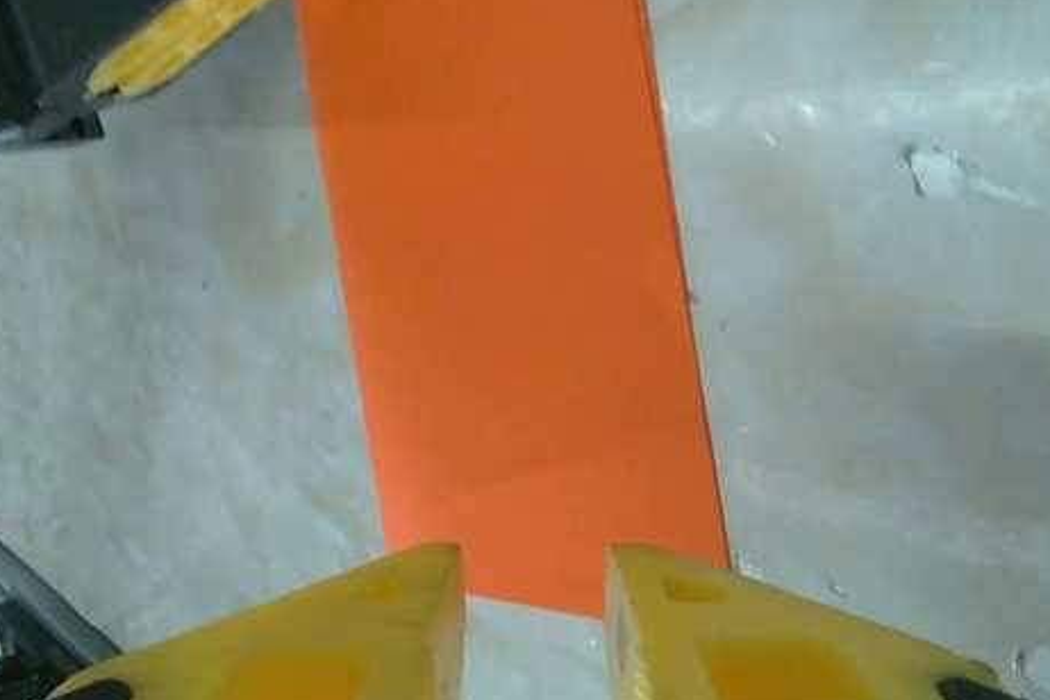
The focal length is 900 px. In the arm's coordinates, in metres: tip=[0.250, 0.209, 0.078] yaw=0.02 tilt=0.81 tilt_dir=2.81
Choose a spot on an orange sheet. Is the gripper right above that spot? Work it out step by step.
Orange sheet: pixel (487, 110)
Going straight down, the gripper lands at: (838, 411)
Gap right in the image ≈ -0.077 m
Gap up in the image ≈ 0.045 m
Image right, in the arm's axes = (cos(yaw), sin(yaw)) = (cos(0.02), sin(0.02)) = (1.000, 0.020)
Image up, in the arm's axes = (-sin(yaw), cos(yaw)) = (-0.020, 1.000)
Move = gap right · image right + gap up · image up = -0.077 · (1.000, 0.020) + 0.045 · (-0.020, 1.000) = (-0.078, 0.043) m
New position = tip + move = (0.250, 0.209) + (-0.078, 0.043) = (0.172, 0.252) m
Length of the move = √((-0.078)² + 0.043²) = 0.089 m
Lined up (within 0.02 m)? 0.089 ≥ 0.02, so no
